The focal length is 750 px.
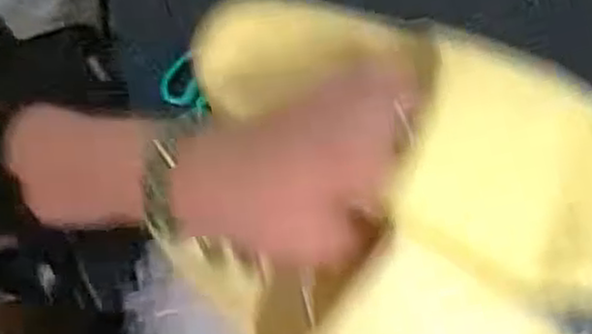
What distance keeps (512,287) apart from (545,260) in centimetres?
2.0

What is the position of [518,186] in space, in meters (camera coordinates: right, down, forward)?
(0.102, 0.009, 0.343)

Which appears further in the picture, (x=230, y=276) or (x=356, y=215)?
(x=230, y=276)

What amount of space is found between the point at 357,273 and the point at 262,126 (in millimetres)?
82

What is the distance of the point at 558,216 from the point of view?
13.54 inches

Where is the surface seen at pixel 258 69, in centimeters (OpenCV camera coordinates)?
(-2.0, -5.3, 41.1)

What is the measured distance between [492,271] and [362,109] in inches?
3.74

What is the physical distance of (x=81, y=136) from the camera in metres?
0.36

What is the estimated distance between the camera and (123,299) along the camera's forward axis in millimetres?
666

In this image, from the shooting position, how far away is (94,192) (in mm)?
367

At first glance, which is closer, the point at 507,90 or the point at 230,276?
the point at 507,90

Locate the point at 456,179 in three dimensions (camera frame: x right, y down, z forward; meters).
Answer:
(0.072, 0.006, 0.337)

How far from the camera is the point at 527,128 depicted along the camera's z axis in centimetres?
34.5

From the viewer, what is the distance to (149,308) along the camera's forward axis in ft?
2.20

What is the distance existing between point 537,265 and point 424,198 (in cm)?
6.4

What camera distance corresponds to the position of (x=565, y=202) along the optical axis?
0.34m

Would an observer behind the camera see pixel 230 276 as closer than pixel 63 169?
No

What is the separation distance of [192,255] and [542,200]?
179 mm

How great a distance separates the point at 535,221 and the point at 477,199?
3.0cm

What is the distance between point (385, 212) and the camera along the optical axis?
33.2cm

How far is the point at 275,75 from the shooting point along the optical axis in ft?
1.35
